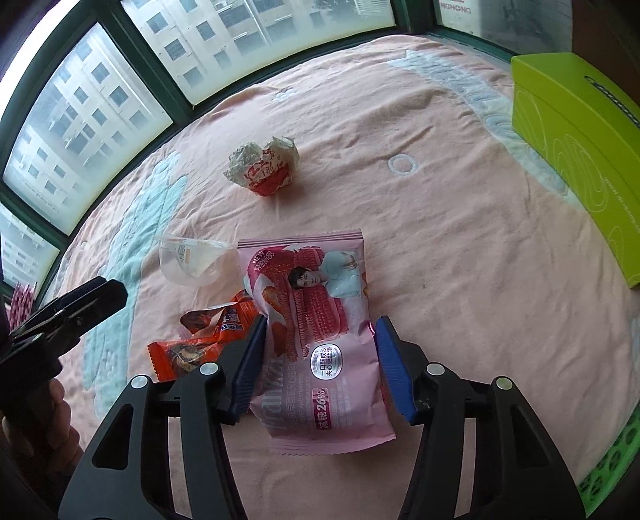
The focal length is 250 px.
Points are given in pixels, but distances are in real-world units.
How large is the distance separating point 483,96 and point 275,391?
1.207 ft

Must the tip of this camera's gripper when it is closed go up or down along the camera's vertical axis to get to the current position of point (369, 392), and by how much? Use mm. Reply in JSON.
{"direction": "down", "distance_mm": 26}

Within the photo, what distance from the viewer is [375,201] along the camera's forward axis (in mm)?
185

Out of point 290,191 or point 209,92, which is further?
point 209,92

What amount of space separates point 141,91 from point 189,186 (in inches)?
14.32

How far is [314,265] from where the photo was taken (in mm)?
134

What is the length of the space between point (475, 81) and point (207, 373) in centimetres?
41.7

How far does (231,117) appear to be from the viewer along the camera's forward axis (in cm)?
35.9

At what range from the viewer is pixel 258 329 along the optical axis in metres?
0.105

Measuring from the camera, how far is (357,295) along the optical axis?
13.0 cm

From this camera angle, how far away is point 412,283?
0.148 meters

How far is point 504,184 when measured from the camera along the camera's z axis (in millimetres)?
154

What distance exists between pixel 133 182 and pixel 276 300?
517mm

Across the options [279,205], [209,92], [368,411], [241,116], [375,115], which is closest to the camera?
[368,411]

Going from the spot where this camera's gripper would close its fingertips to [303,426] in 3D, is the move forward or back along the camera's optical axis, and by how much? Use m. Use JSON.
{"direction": "back", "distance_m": 0.032}

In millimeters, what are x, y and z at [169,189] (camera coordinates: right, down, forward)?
(-235, -107, 316)

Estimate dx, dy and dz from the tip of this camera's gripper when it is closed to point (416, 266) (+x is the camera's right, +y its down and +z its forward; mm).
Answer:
(60, -32, 23)

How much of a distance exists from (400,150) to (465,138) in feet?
0.229

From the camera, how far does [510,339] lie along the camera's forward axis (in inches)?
4.31

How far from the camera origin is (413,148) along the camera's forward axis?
199 millimetres

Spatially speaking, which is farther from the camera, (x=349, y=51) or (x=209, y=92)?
(x=209, y=92)

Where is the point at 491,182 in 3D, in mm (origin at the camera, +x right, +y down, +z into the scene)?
(137, -62, 159)

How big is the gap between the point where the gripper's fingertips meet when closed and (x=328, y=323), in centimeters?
0.9

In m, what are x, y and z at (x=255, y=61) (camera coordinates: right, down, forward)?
(-0.151, -0.449, 0.415)

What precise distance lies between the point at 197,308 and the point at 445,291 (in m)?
0.194

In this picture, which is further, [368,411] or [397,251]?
[397,251]

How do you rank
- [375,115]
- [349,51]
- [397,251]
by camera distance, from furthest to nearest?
[349,51] → [375,115] → [397,251]
